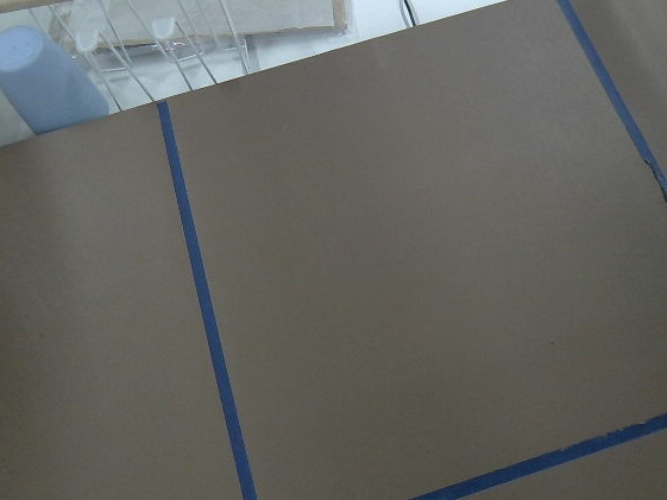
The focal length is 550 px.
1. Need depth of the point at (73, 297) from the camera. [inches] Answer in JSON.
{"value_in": 18.7}
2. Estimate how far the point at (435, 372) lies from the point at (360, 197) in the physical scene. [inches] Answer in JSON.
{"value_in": 6.3}
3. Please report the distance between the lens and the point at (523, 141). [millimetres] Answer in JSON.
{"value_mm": 490}
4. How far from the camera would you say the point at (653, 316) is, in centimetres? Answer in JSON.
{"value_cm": 43.7}
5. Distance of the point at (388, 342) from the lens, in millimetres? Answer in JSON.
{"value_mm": 446}
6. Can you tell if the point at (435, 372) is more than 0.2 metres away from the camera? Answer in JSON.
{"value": true}
